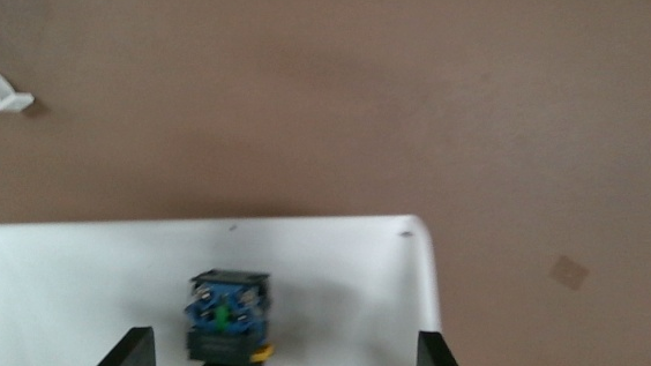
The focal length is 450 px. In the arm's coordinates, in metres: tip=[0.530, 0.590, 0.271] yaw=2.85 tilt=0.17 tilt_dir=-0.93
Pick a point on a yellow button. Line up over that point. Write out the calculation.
Yellow button: pixel (225, 360)
Where the gripper would land: (317, 284)
Error right in the image ≈ -0.042 m
Error up in the image ≈ -0.033 m
Image right, in the arm's axes = (cos(yaw), sin(yaw)) = (cos(2.85), sin(2.85)) = (-0.958, 0.287)
Image up, in the arm's axes = (-sin(yaw), cos(yaw)) = (-0.287, -0.958)
Move = error right · image right + error up · image up = -0.042 · (-0.958, 0.287) + (-0.033) · (-0.287, -0.958) = (0.050, 0.020) m
New position = tip + move = (0.530, 0.590) + (0.050, 0.020) = (0.580, 0.610) m
Distance to move = √(0.050² + 0.020²) = 0.054 m
Lined up before the move (within 0.02 m)? 0.054 ≥ 0.02, so no
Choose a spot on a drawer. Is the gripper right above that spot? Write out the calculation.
Drawer: pixel (339, 279)
Where the gripper would land: (317, 284)
Error right in the image ≈ 0.013 m
Error up in the image ≈ 0.003 m
Image right, in the arm's axes = (cos(yaw), sin(yaw)) = (cos(2.85), sin(2.85)) = (-0.958, 0.287)
Image up, in the arm's axes = (-sin(yaw), cos(yaw)) = (-0.287, -0.958)
Move = error right · image right + error up · image up = 0.013 · (-0.958, 0.287) + 0.003 · (-0.287, -0.958) = (-0.013, 0.001) m
New position = tip + move = (0.530, 0.590) + (-0.013, 0.001) = (0.517, 0.591) m
Distance to move = √((-0.013)² + 0.001²) = 0.013 m
Lined up (within 0.02 m)? 0.013 < 0.02, so yes
